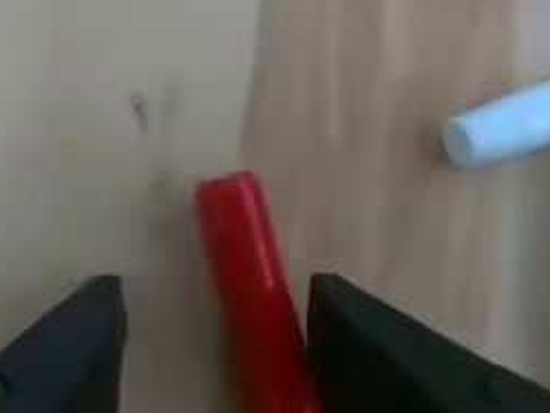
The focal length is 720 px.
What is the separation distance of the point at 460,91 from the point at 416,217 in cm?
2.2

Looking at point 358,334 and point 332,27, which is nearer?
point 358,334

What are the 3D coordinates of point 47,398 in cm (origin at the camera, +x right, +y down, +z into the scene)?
(-2.1, 1.8, 6.5)

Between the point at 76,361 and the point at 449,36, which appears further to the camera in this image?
the point at 449,36

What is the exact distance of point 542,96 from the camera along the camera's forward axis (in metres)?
0.124

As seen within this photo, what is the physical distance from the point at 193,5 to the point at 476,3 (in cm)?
4.9

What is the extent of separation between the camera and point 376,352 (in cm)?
8.4

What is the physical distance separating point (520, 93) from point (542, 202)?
0.063 feet

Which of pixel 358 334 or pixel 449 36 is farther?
pixel 449 36

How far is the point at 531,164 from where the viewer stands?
5.11 inches

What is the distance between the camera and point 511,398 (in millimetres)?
73

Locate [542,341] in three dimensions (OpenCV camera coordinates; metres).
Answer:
(0.044, 0.023, 0.131)

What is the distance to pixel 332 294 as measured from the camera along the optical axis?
0.101m

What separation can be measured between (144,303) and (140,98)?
0.032m

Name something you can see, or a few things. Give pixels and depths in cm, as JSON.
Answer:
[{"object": "red marker", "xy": [257, 312], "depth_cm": 10.7}]

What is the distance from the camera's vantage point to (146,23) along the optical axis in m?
0.108

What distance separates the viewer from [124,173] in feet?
0.353

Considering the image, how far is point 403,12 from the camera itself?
0.400 feet
